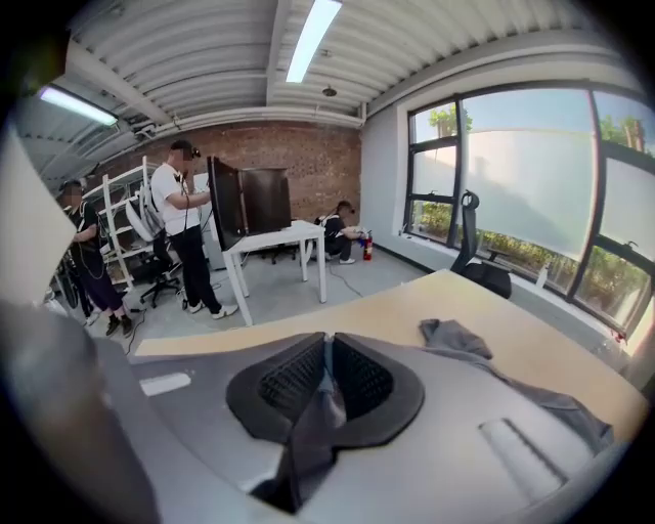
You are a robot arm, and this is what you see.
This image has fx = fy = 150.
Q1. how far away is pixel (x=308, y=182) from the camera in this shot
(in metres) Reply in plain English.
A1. From the lens, pixel (x=308, y=182) is about 2.77 metres away.

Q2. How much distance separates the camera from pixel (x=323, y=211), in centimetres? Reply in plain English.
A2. The distance from the camera to pixel (x=323, y=211) is 307 centimetres.

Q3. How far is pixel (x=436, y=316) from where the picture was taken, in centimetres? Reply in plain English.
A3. The depth of pixel (x=436, y=316) is 32 centimetres.

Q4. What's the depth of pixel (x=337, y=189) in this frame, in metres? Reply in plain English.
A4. The distance between the lens and pixel (x=337, y=189) is 3.01 metres.

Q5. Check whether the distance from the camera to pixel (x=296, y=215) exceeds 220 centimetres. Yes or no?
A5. Yes.

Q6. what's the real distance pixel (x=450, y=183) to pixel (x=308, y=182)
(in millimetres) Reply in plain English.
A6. A string stretched from pixel (x=450, y=183) to pixel (x=308, y=182) would measure 2386 millimetres.

